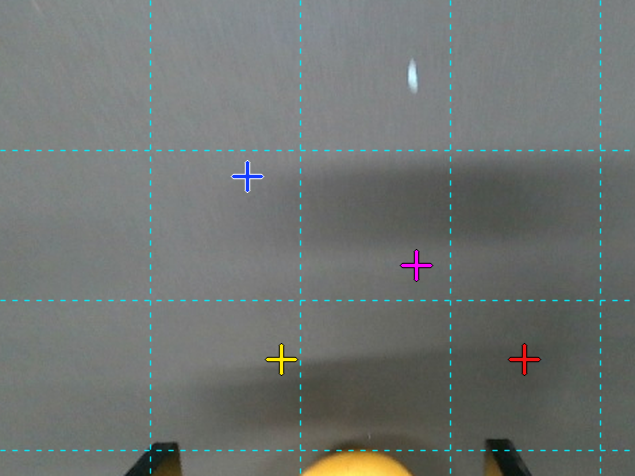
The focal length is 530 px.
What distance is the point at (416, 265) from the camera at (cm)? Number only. 20.7
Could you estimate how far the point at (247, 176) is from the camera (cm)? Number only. 20.2
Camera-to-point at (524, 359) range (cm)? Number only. 21.4
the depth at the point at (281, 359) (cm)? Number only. 22.2
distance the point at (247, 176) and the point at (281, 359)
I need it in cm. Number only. 7.8
